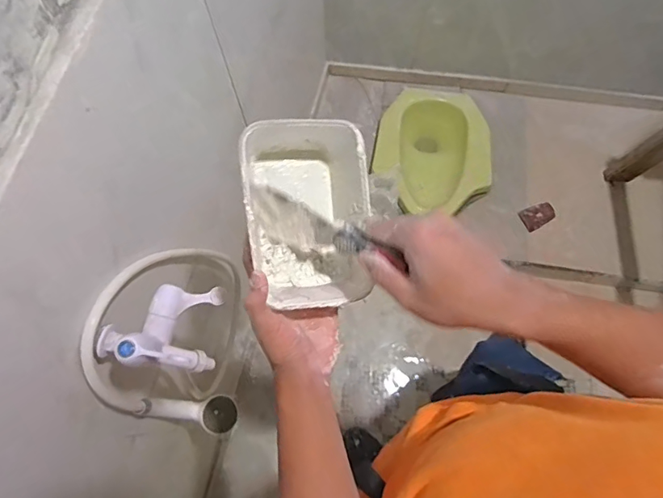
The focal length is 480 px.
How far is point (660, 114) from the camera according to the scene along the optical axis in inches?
56.91

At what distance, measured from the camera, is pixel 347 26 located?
143.9 cm

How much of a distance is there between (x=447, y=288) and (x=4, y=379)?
421 millimetres

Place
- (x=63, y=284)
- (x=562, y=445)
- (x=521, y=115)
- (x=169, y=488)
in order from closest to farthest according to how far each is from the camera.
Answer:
(x=562, y=445), (x=63, y=284), (x=169, y=488), (x=521, y=115)

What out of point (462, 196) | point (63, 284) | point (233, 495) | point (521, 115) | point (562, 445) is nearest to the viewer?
point (562, 445)

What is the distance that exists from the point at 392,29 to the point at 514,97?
47.5cm

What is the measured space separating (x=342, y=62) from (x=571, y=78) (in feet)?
2.343

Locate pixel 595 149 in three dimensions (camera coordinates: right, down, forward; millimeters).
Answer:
(842, -318, 1542)

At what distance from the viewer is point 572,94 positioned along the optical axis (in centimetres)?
153.0

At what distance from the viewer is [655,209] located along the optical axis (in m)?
1.445

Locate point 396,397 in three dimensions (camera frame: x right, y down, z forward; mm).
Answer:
(187, 424, 1383)

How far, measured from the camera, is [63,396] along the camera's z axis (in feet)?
1.799

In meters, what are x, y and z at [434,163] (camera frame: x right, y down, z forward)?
(0.326, -0.271, 1.536)

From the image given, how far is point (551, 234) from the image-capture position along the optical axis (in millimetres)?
1470

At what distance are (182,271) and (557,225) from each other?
1.156 metres

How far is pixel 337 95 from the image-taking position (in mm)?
1599

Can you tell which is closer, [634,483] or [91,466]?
[634,483]

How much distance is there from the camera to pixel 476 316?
37.8 centimetres

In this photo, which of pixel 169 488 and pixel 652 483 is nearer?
pixel 652 483

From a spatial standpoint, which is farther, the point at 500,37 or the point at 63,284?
the point at 500,37

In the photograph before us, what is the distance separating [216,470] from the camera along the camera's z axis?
1.301 meters

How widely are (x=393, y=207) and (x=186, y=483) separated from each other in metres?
0.892

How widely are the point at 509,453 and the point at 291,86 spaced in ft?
4.818
